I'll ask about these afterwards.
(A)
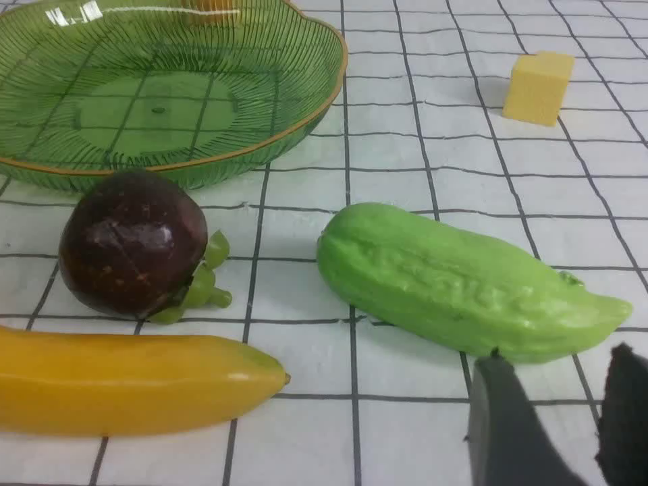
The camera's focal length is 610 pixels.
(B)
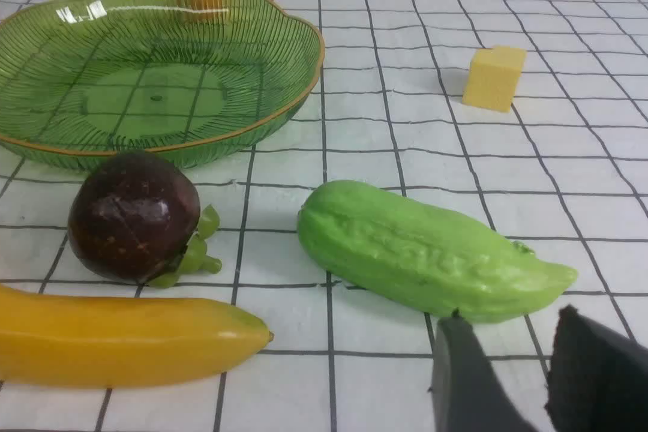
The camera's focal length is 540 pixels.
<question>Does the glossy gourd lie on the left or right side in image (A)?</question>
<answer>right</answer>
